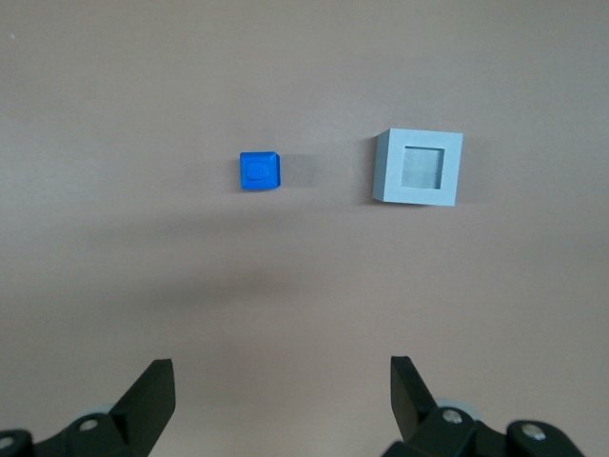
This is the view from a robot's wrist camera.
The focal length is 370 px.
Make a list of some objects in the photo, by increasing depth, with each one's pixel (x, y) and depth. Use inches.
small blue cube: [260, 170]; 17.7 in
light blue square block: [412, 166]; 18.2 in

